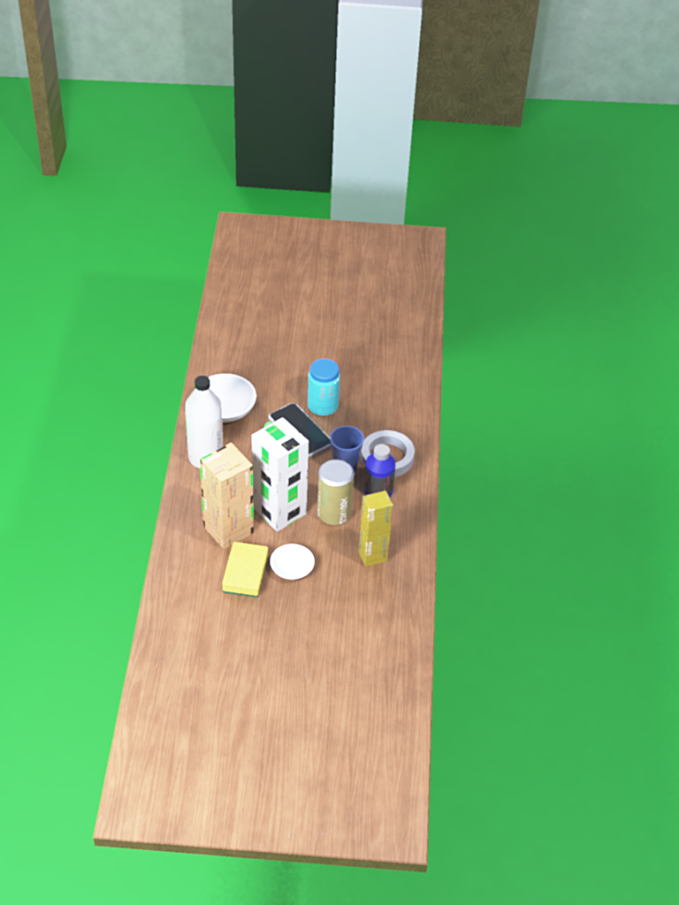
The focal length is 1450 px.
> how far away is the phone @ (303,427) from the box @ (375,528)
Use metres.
Around 0.39 metres, point to point.
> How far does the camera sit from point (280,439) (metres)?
It's about 2.66 metres away.
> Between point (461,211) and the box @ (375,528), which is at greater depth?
Point (461,211) lies farther out.
